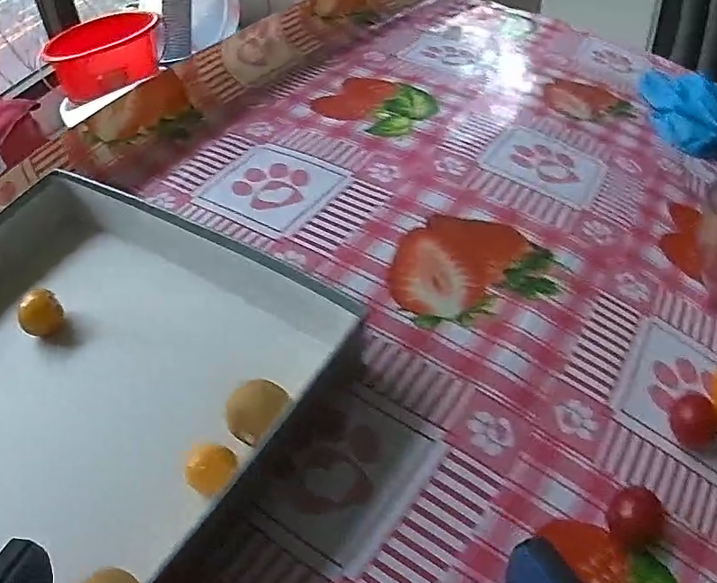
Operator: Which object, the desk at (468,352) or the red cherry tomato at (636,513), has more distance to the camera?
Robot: the desk
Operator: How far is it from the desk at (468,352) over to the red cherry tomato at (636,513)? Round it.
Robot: 10 cm
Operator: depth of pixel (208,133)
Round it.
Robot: 36 cm
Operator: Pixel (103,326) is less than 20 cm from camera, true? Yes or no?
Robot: no
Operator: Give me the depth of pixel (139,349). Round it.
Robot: 23 cm
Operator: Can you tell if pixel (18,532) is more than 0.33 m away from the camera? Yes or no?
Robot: no
